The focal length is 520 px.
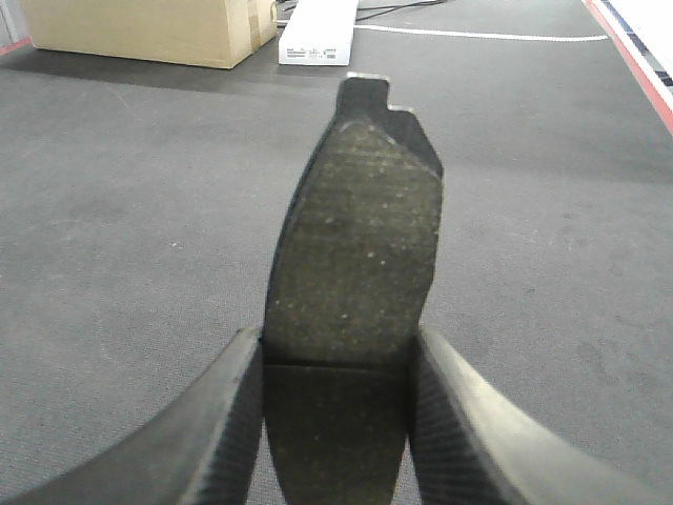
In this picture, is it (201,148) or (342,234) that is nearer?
(342,234)

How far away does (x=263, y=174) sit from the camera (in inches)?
26.95

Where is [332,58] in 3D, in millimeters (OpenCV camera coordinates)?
(-7, -344, 1010)

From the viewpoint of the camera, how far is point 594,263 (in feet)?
1.76

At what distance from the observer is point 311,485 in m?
0.13

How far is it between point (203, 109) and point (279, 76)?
0.19 m

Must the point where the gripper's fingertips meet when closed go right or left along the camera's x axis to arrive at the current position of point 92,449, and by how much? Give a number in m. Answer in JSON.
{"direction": "left", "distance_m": 0.173}

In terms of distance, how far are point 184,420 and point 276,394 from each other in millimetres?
43

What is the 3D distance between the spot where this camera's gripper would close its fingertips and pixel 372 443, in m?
0.02

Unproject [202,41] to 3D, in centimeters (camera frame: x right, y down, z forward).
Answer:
(-25.1, -36.4, 97.9)

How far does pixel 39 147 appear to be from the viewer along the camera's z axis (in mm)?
743

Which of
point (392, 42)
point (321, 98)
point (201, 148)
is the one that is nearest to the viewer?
point (201, 148)

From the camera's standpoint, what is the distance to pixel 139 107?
0.86 meters

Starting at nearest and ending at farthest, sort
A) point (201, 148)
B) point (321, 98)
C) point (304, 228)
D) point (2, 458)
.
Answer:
point (304, 228), point (2, 458), point (201, 148), point (321, 98)

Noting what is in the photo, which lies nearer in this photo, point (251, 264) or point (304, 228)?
point (304, 228)

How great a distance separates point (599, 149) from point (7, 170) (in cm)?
80.5

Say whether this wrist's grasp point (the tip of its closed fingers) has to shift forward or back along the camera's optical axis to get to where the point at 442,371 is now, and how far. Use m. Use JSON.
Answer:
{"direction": "back", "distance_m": 0.025}

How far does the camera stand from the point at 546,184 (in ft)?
2.17

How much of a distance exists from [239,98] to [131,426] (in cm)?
63.1

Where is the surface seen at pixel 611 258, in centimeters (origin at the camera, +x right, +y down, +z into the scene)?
(28.4, 2.3, 54.3)

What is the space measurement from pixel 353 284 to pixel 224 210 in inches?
20.40

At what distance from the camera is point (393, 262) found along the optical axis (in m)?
0.12

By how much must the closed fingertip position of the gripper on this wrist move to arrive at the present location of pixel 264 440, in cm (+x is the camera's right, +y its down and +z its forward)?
(-5.2, 11.6, 25.3)

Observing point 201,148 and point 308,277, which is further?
point 201,148

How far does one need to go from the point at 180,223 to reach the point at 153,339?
0.574ft

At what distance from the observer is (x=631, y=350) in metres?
0.44

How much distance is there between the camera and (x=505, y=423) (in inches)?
3.08
